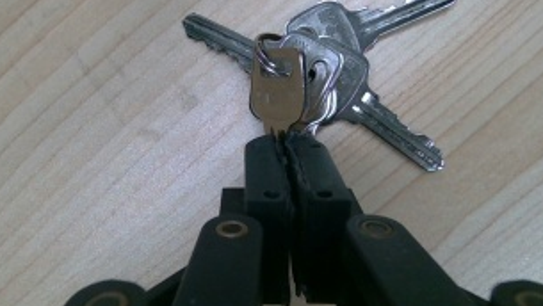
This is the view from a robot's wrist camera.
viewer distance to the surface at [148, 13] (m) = 0.121
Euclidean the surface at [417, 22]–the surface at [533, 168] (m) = 0.054
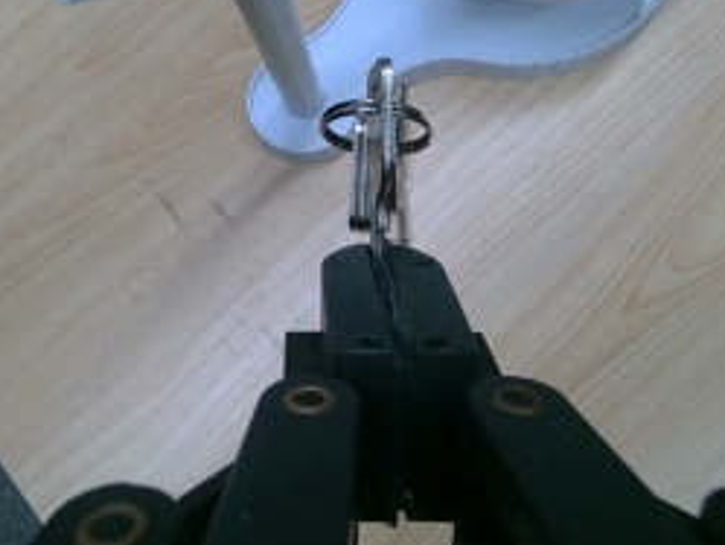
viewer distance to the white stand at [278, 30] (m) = 0.234
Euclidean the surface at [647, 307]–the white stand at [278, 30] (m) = 0.206
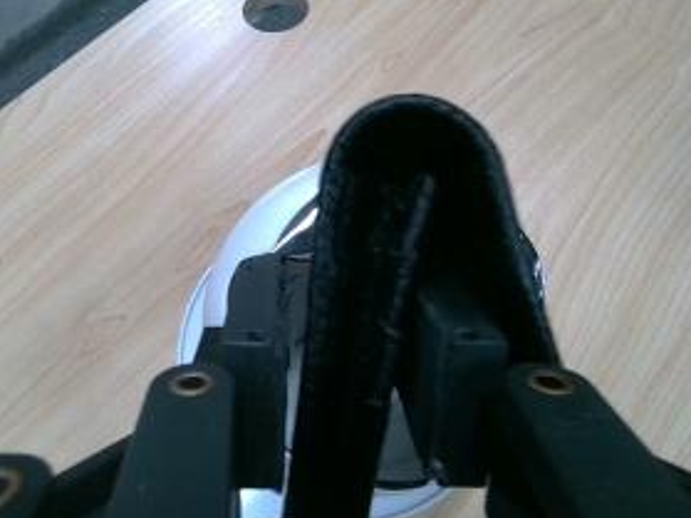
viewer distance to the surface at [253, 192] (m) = 0.331
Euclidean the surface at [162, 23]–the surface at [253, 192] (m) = 0.169
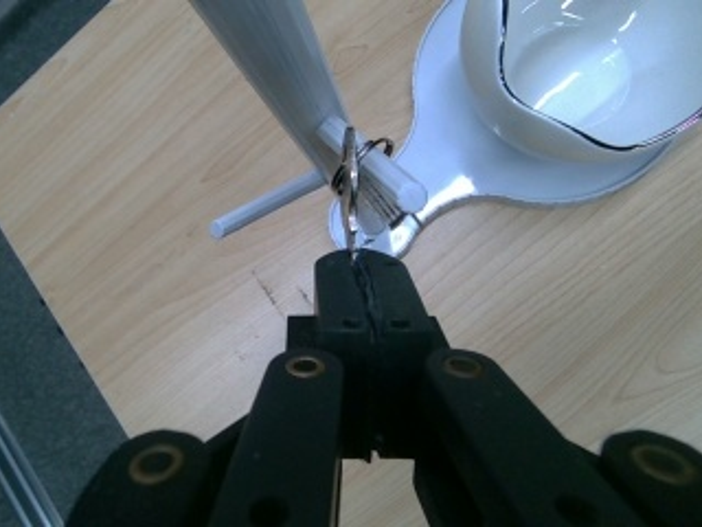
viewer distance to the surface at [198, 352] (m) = 0.337
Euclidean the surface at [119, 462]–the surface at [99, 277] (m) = 0.345
